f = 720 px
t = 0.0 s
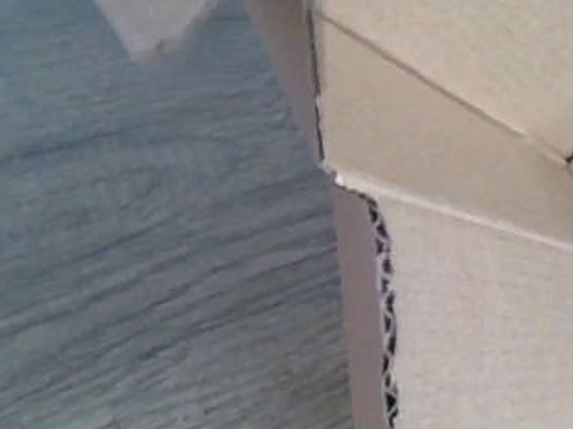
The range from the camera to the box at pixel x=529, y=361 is 0.187 m.
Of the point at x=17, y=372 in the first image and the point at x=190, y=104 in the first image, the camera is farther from the point at x=190, y=104 in the first image.
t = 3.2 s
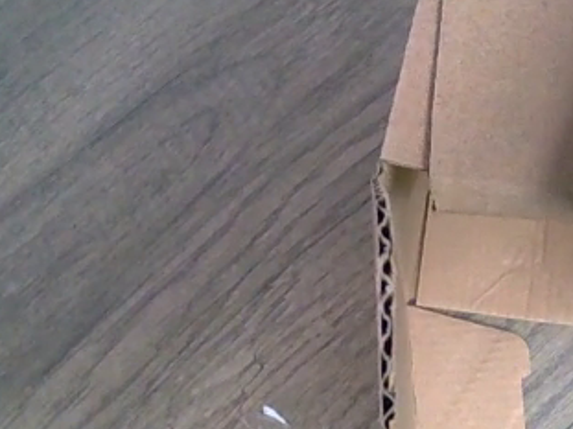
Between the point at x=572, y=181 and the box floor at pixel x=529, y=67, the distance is 0.020 m.
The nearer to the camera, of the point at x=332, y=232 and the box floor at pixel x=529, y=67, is the box floor at pixel x=529, y=67.
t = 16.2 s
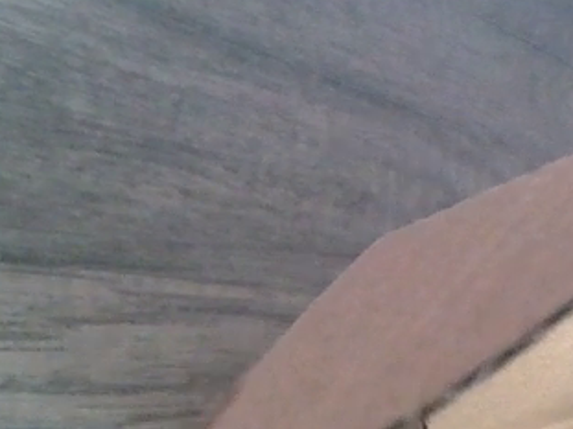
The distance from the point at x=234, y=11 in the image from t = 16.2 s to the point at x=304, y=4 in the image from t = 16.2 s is 0.023 m.
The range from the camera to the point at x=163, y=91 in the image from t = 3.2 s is 0.334 m.
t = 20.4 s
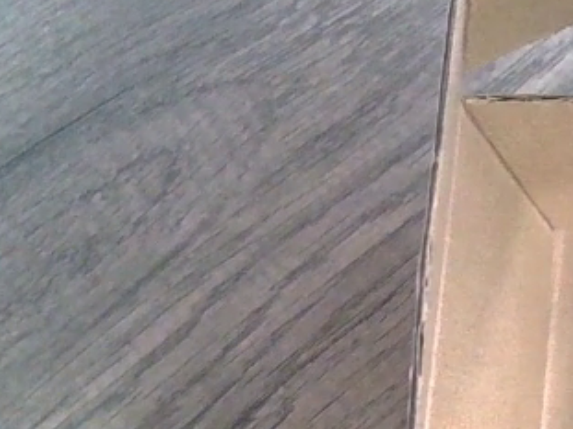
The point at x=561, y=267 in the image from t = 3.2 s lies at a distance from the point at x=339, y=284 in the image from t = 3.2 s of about 0.089 m.
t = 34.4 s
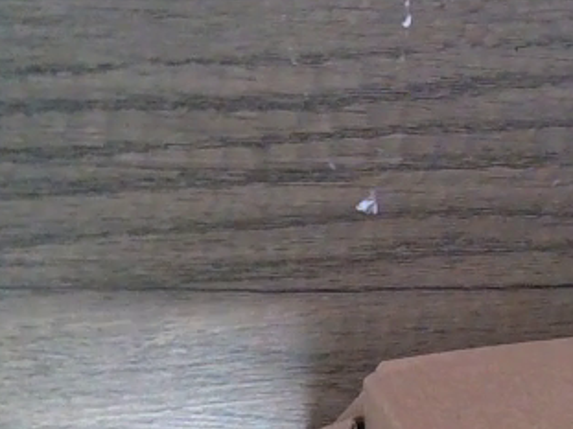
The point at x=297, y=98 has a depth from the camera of 0.185 m.
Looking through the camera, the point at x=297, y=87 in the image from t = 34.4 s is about 0.185 m away.
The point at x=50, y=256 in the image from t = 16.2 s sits 0.168 m from the camera.
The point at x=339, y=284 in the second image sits 0.297 m from the camera.
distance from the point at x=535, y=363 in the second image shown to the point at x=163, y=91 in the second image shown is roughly 0.197 m
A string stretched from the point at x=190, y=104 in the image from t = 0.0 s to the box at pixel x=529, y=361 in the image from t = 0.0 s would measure 0.209 m.
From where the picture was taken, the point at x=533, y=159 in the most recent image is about 0.190 m away.
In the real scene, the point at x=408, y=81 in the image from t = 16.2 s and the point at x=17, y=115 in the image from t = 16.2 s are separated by 0.115 m, point to point.
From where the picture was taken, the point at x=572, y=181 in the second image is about 0.110 m away.
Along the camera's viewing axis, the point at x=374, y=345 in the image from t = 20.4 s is 0.214 m out.
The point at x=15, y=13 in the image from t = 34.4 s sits 0.180 m from the camera.
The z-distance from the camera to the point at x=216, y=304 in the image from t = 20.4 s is 0.214 m.
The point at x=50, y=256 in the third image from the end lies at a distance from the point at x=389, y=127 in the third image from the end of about 0.106 m.
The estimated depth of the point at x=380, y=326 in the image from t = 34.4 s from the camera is 0.186 m.
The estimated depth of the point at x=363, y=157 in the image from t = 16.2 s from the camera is 0.215 m.
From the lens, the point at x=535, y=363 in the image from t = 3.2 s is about 0.275 m away.
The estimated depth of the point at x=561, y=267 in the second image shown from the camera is 0.271 m.
